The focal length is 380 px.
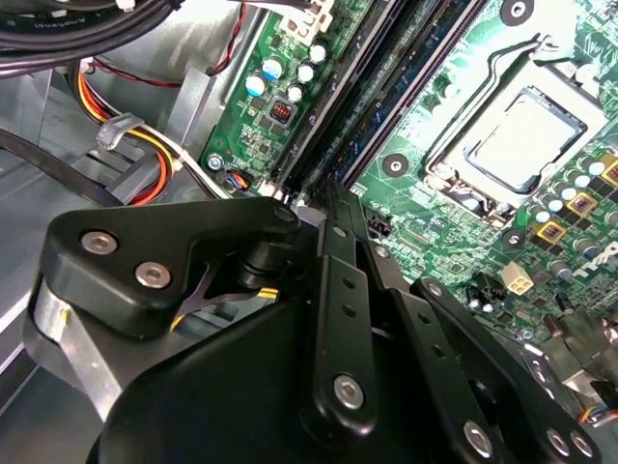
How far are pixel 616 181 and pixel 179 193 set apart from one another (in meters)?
0.210

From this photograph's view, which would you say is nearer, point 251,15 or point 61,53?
point 61,53

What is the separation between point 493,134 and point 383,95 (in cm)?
5.1

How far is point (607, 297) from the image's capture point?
0.212 metres

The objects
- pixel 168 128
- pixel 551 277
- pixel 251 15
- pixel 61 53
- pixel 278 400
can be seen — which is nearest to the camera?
pixel 278 400

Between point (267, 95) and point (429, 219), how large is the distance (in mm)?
99

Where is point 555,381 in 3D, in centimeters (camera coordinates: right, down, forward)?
(14.4, 8.9, 22.0)

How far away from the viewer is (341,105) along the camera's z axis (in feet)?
0.525

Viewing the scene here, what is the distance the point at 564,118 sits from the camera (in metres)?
0.158

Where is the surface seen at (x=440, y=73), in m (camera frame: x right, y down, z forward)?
(0.054, -0.063, 0.156)

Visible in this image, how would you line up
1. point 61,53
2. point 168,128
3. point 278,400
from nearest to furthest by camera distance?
1. point 278,400
2. point 61,53
3. point 168,128

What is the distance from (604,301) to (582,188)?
8.1 centimetres

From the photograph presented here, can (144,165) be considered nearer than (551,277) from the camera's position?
Yes

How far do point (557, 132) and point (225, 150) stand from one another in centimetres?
14.6

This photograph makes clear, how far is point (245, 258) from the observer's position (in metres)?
0.112

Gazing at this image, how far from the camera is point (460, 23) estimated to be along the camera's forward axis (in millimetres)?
142

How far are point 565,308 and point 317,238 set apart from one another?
0.544ft

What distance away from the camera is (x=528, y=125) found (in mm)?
160

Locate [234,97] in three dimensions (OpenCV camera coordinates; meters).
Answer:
(-0.033, -0.058, 0.169)

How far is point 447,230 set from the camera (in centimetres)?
19.6

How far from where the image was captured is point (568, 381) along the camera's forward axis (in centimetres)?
20.9

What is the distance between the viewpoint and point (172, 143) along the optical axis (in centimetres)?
16.8

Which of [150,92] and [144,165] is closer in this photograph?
[144,165]
